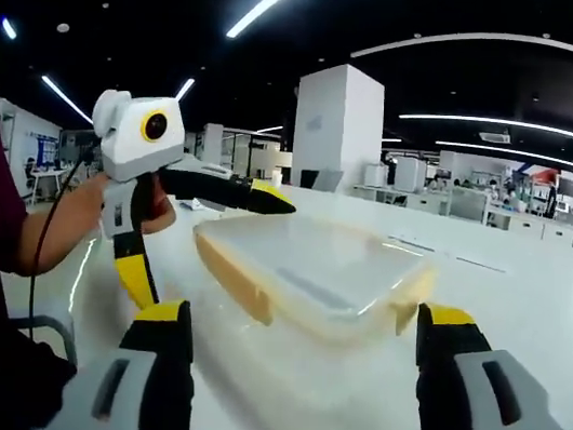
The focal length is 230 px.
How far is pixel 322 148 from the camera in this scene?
3.212 metres

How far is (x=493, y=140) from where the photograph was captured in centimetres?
383.5

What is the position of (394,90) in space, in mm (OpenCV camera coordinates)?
(2005, -2373, 3511)

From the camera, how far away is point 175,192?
0.681 feet

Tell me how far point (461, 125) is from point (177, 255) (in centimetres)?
612.6

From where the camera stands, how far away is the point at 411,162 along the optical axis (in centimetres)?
224.4

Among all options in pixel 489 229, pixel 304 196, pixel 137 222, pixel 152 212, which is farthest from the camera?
pixel 304 196

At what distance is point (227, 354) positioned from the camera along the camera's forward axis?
151mm

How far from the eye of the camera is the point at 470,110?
3.210m

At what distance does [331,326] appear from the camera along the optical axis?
0.090 m

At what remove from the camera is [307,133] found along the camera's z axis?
343.1 centimetres

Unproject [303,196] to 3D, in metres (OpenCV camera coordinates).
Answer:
(0.082, -0.093, 1.117)

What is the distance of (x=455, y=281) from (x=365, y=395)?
0.264m

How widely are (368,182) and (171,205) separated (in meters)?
2.861

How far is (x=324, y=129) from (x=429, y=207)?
1.881 meters

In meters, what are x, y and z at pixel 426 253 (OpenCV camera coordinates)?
(0.282, 0.081, 0.397)

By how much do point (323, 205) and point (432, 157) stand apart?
5.940 metres

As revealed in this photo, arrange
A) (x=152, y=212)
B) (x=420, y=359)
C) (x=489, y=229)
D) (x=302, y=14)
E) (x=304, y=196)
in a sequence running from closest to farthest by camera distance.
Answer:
(x=420, y=359) < (x=152, y=212) < (x=489, y=229) < (x=304, y=196) < (x=302, y=14)

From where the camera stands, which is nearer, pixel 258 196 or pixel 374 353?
pixel 374 353

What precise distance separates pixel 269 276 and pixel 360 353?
0.112 m

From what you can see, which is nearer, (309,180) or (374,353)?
(374,353)

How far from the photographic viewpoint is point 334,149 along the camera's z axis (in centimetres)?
304.3

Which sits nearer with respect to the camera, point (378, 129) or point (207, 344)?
point (207, 344)
